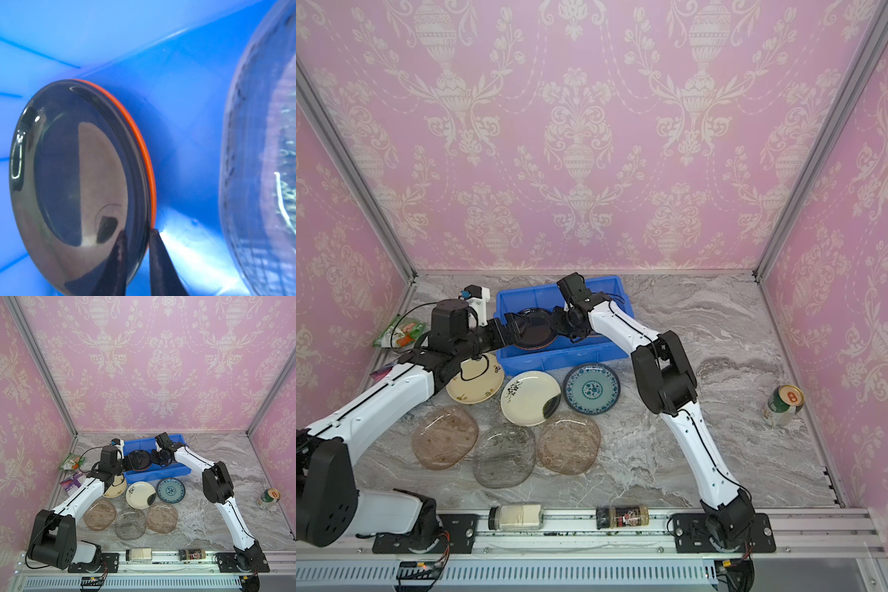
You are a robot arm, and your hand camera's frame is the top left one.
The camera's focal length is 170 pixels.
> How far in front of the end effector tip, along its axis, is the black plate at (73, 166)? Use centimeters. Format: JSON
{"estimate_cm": 5.0}
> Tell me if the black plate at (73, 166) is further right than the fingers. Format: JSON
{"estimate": false}
